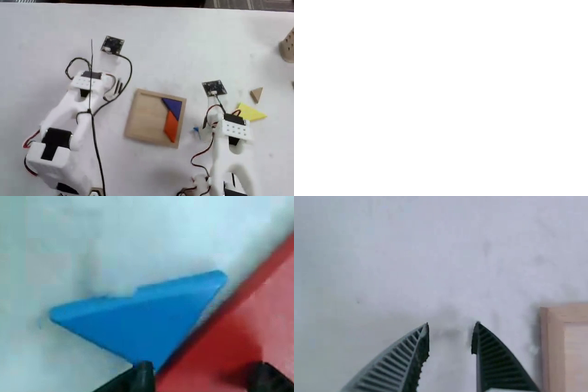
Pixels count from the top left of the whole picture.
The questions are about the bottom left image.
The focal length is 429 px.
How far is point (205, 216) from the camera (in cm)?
11.8
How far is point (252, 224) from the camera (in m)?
0.119
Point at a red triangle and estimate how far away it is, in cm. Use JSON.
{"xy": [293, 340], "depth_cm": 12.4}
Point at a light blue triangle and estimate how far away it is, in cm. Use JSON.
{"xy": [141, 317], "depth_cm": 11.9}
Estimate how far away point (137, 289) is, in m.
0.123
